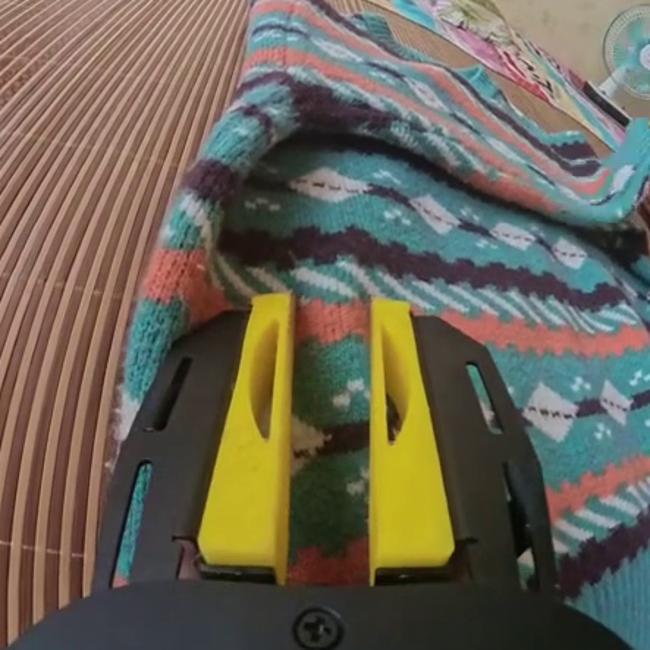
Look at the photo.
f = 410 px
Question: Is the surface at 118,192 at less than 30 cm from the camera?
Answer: yes

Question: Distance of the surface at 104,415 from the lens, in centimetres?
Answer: ~15.0 cm

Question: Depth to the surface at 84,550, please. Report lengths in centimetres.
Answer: ~12.1 cm

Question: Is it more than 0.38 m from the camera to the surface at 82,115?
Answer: no

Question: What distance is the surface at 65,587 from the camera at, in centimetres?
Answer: ~11.1 cm

